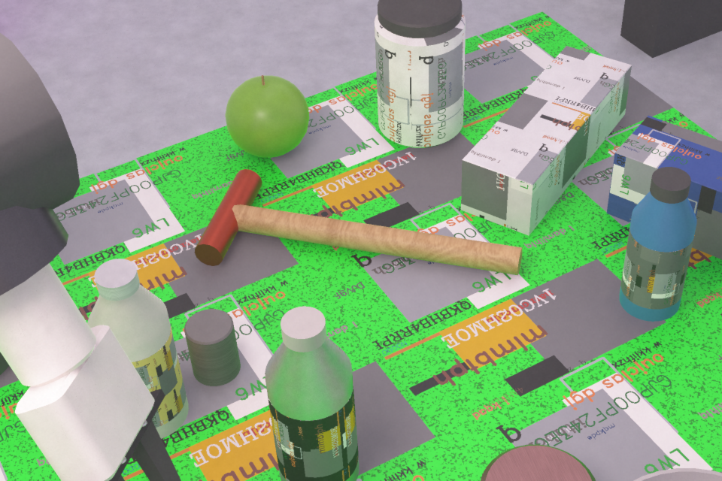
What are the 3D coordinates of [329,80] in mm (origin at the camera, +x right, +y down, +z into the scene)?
(-74, -369, 2632)

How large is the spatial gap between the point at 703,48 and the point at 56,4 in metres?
1.62

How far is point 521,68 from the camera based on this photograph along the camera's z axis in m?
1.26

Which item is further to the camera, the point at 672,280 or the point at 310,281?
the point at 310,281

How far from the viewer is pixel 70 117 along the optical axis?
2.57 m

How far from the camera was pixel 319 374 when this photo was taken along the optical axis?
0.77 m

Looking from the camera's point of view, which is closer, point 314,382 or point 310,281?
point 314,382

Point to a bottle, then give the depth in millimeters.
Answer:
(312, 402), 772 millimeters

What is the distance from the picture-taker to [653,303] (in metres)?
0.95

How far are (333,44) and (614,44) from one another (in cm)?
66.7

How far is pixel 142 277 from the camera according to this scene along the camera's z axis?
3.398 ft

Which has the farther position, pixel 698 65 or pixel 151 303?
pixel 698 65

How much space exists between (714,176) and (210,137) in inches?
19.90

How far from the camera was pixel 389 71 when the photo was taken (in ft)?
3.62

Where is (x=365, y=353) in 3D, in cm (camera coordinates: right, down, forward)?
(0.4, 9.5, 95.6)

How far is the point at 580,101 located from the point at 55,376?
0.65m

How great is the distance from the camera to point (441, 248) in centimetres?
101.5

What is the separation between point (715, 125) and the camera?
2444 millimetres
